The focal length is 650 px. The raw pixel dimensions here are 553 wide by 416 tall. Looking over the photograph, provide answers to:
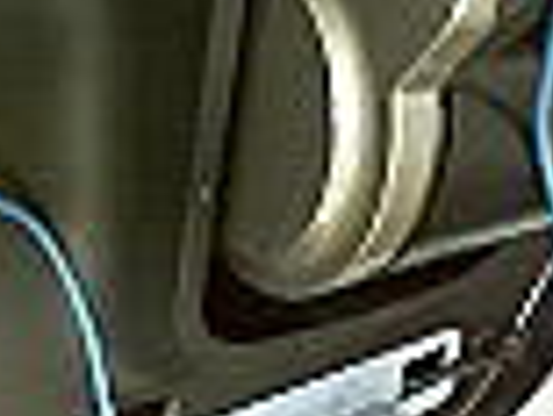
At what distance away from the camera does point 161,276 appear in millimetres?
229

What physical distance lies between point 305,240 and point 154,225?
0.193 ft

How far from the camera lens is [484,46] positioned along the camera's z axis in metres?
0.16

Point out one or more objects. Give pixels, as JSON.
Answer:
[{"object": "blue cable", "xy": [549, 111]}]

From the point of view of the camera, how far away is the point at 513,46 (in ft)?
0.60

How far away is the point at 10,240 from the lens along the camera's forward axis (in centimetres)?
21.0

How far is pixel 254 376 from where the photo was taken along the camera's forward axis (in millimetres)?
305

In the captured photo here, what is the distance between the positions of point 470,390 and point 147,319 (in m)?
0.27

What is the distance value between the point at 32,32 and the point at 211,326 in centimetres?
12.6

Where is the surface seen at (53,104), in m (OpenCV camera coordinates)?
(-0.072, -0.034, 0.205)

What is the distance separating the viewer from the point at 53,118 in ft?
0.68

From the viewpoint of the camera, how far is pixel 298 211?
19.1 cm

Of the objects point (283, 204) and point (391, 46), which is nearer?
point (391, 46)

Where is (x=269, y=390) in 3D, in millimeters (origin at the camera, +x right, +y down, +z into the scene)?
(-4, 88, 315)

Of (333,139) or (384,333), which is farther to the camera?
(384,333)

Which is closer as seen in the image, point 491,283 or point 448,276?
point 448,276

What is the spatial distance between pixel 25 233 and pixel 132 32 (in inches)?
3.00

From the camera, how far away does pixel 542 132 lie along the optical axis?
19.5cm
